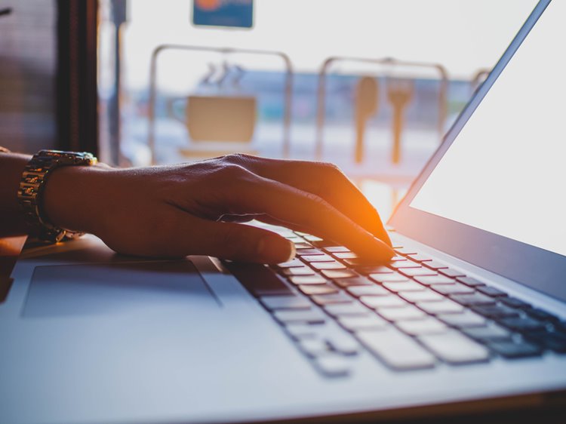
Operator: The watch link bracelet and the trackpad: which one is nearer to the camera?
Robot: trackpad
